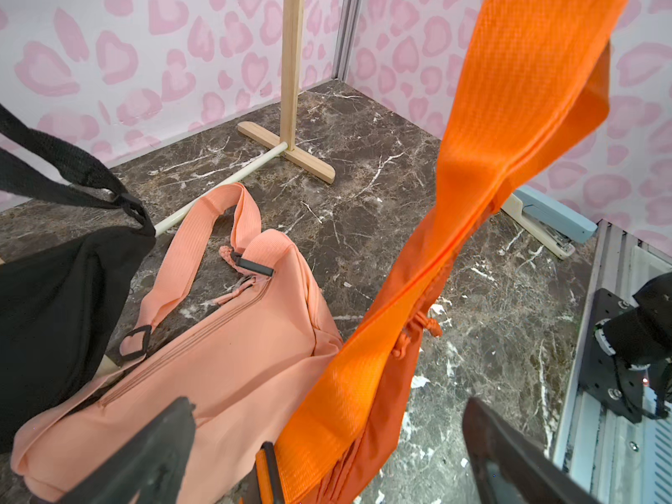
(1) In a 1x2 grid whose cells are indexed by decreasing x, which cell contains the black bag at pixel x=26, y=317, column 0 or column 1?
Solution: Column 1
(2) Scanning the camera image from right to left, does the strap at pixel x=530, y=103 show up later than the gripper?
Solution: No
